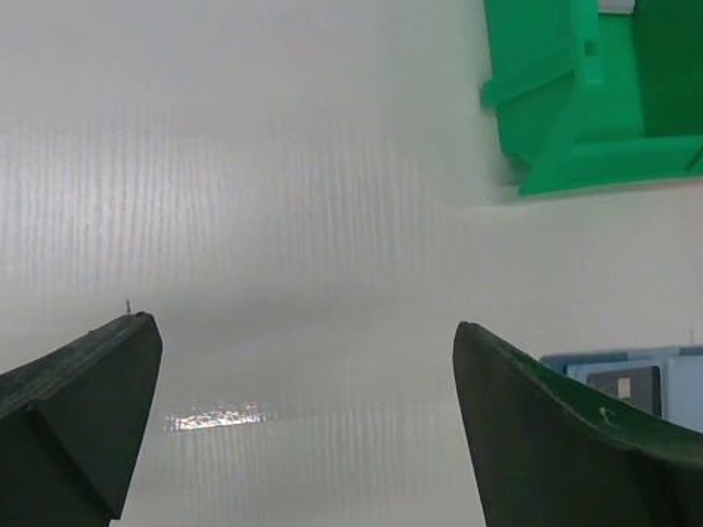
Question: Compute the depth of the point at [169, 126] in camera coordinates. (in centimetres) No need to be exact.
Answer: 26cm

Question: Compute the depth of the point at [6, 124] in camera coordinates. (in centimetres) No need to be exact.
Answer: 24cm

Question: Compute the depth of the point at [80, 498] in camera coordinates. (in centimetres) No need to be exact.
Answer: 10cm

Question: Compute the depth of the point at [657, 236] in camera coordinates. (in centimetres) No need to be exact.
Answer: 36cm

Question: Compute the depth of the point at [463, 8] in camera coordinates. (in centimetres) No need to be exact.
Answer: 31cm

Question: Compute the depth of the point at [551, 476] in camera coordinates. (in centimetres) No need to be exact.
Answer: 9cm

